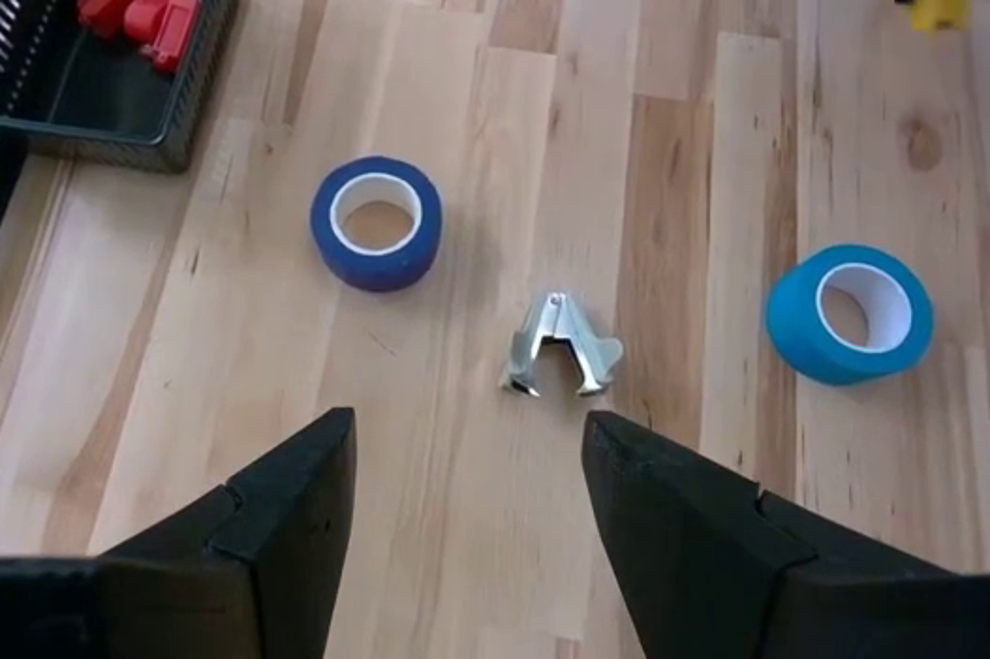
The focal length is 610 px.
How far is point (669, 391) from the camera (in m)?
0.289
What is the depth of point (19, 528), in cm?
27.6
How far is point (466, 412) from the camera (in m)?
0.288
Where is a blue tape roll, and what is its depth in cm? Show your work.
Position in the image: (853, 269)
Edges: (832, 246), (865, 379)
Apparent span = sqrt((865 - 832)^2 + (379 - 246)^2) = 137 px
True span: about 6.4 cm
Depth = focal length * true span / apparent span = 610 * 6.4 / 137 = 28.5 cm
